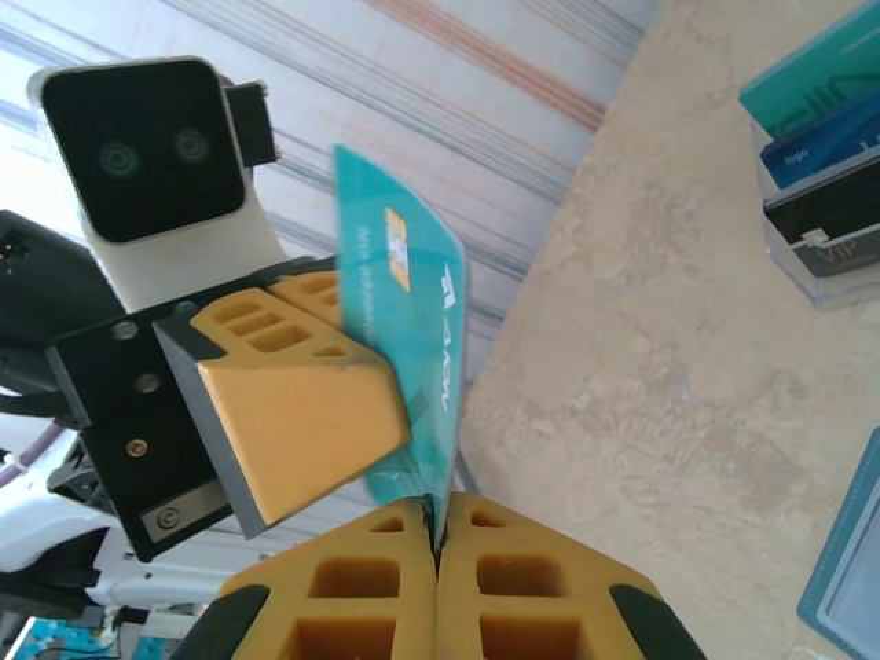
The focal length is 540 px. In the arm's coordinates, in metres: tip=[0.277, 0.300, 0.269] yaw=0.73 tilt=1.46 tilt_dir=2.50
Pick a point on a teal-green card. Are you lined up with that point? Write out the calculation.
Teal-green card: pixel (402, 257)
Going straight down, the gripper lands: right of the picture
Error right in the picture ≈ 0.033 m (measured parallel to the ground, though from here the point appears left of the landing spot)
Error up in the picture ≈ 0.019 m
Picture right, in the arm's axes = (cos(yaw), sin(yaw)) = (cos(0.73), sin(0.73)) = (0.745, 0.667)
Picture up, in the arm's axes = (-sin(yaw), cos(yaw)) = (-0.667, 0.745)
Move = error right × picture right + error up × picture up = 0.033 × (0.745, 0.667) + 0.019 × (-0.667, 0.745) = (0.012, 0.036) m
Goal = tip + move = (0.277, 0.300) + (0.012, 0.036) = (0.289, 0.336) m
Distance to move = √(0.012² + 0.036²) = 0.038 m
Lined up (within 0.02 m)? 0.038 ≥ 0.02, so no
